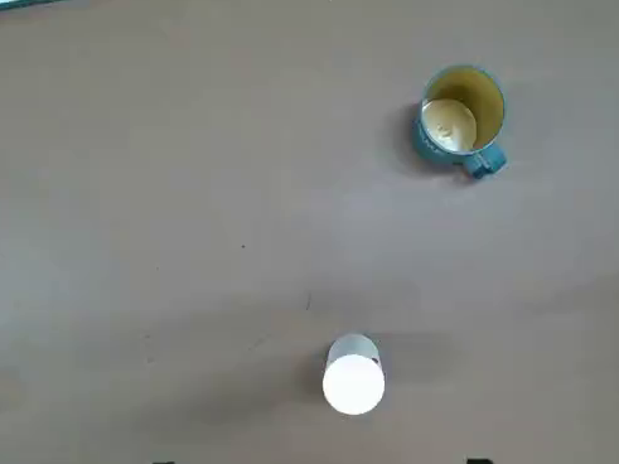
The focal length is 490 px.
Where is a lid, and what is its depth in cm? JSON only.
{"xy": [352, 375], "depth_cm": 43.9}
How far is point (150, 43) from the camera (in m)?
0.54
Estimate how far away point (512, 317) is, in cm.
56.2
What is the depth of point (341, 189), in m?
0.55
